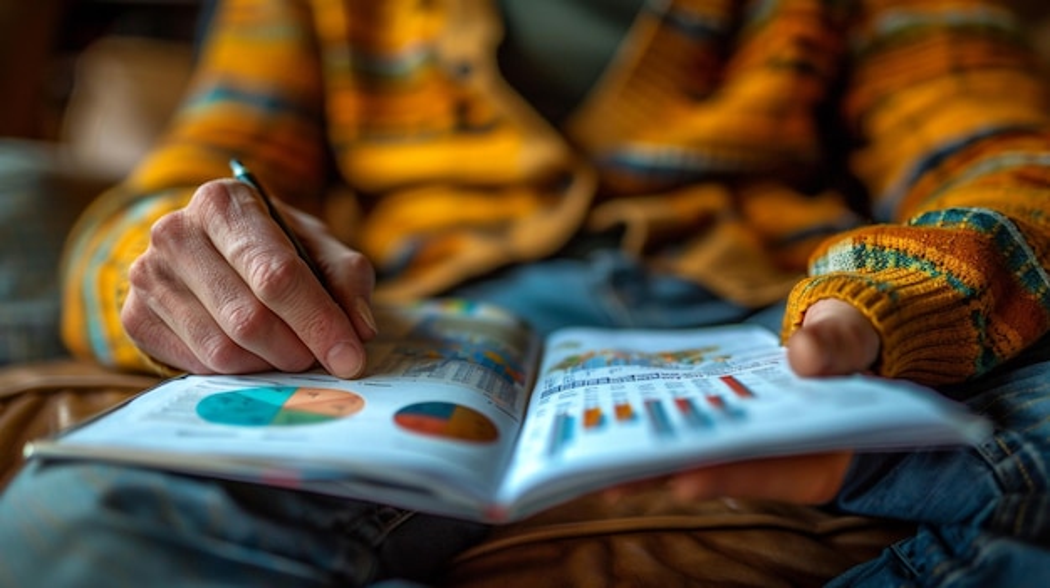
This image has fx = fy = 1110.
Find the distance between the pen at (275, 216) and the camera. Measure in meters.
~0.494 m
What distance is the spot at (227, 232) from the camera at in meters?
~0.475 m
Which of the spot at (1039, 309) and the spot at (572, 479) is at the front, depth-wise?
the spot at (572, 479)
Please report the distance between the lens and the spot at (270, 305). Measure in meters.
~0.457 m
